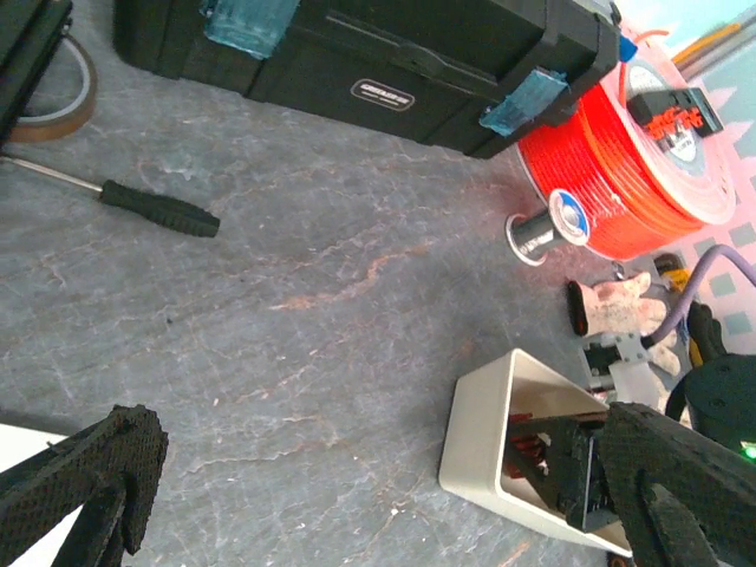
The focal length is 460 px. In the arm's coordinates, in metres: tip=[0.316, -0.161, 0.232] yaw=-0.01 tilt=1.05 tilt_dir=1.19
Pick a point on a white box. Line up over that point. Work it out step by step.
White box: pixel (476, 434)
Going straight down, the gripper lands at: (186, 503)
Offset right in the picture ~ 0.191 m
Offset up in the picture ~ 0.051 m
Picture right, in the arm's axes = (cos(yaw), sin(yaw)) = (cos(-0.01), sin(-0.01)) = (1.000, -0.010)
Picture up, in the arm's axes = (-sin(yaw), cos(yaw)) = (0.010, 1.000)
Move = offset right * picture right + offset up * picture up = 0.191 * (1.000, -0.010) + 0.051 * (0.010, 1.000) = (0.192, 0.049) m
Target = tip + move = (0.316, -0.161) + (0.192, 0.049) = (0.508, -0.112) m
Length of the move = sqrt(0.192**2 + 0.049**2) = 0.198 m
Lined up before moving (within 0.02 m)? 0.198 >= 0.02, so no
